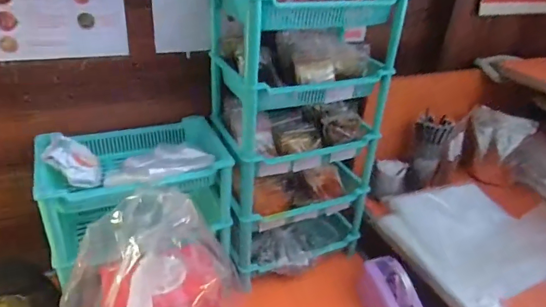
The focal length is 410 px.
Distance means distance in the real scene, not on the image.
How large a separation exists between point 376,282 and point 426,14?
2.265 ft

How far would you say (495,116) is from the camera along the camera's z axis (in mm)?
1026

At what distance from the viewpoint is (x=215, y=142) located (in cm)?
77.8

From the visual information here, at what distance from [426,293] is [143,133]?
0.659 meters

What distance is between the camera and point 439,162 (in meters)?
1.055

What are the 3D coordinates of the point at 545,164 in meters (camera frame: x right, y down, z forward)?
(0.685, 0.028, 1.028)

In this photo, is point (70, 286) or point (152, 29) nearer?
point (70, 286)

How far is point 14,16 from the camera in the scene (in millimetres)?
653

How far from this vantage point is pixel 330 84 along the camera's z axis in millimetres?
745

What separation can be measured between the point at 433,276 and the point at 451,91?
50.9cm

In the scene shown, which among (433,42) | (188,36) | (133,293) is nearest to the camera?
(133,293)

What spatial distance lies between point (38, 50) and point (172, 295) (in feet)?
1.508

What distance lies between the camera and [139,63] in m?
0.819

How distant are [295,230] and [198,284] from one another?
383mm

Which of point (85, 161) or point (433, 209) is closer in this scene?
point (85, 161)

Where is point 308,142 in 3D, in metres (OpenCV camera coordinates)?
(0.071, -0.023, 0.836)

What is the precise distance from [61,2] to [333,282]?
0.777 m

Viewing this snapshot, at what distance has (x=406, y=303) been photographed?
0.787 m

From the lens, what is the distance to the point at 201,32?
766mm

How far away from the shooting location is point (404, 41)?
1.150m

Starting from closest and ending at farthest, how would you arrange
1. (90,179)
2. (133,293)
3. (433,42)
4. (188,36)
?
(133,293)
(90,179)
(188,36)
(433,42)

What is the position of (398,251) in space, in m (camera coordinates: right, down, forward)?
(0.271, 0.210, 0.885)

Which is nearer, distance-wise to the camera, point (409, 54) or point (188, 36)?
point (188, 36)
